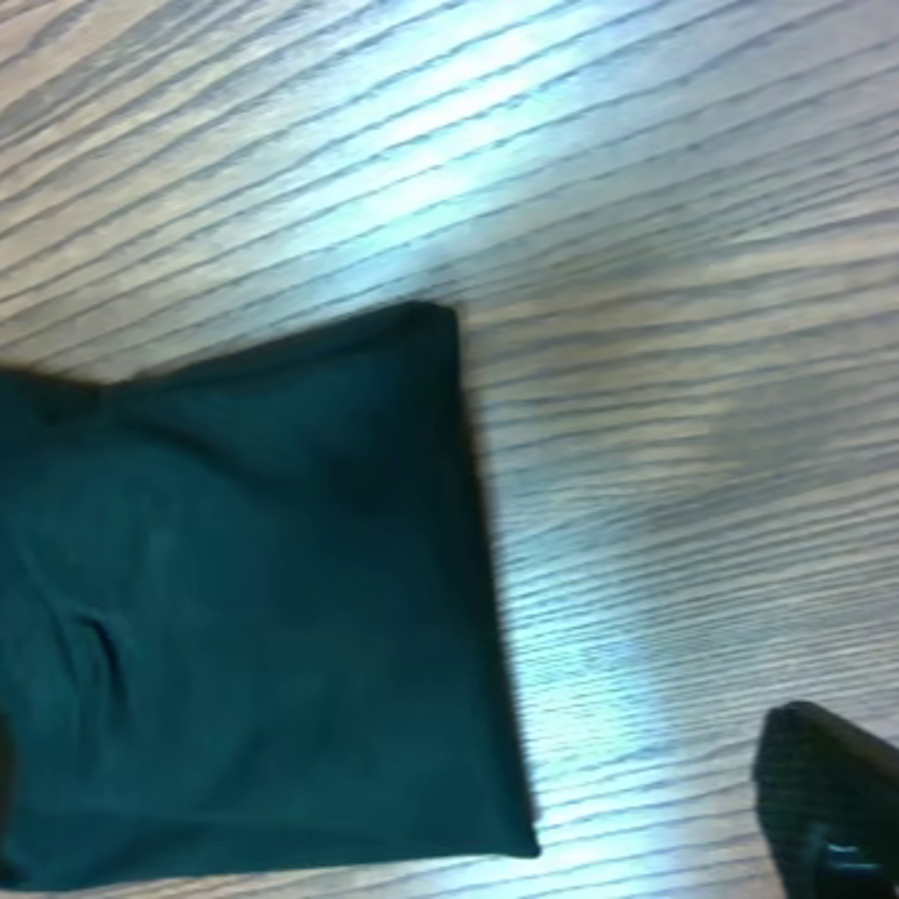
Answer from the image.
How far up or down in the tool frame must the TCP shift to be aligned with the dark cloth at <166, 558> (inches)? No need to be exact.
down by 3

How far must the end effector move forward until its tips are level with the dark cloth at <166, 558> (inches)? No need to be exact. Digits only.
7

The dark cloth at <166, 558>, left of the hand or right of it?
left

